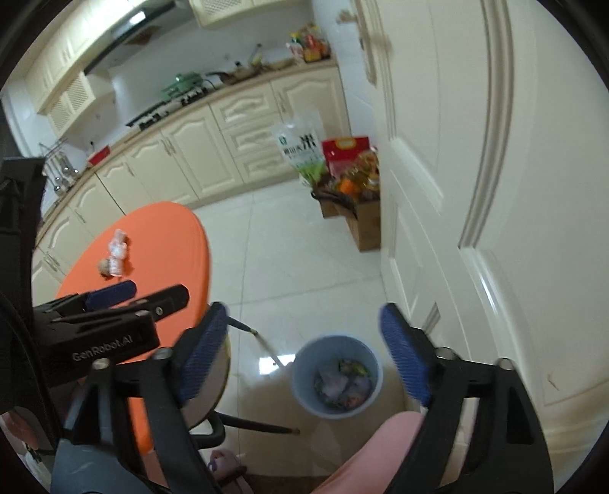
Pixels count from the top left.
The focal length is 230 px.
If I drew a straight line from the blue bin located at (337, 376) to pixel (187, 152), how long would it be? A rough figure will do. 65 in.
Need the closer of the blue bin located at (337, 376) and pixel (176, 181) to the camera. The blue bin located at (337, 376).
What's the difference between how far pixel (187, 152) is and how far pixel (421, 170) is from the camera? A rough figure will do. 44 in.
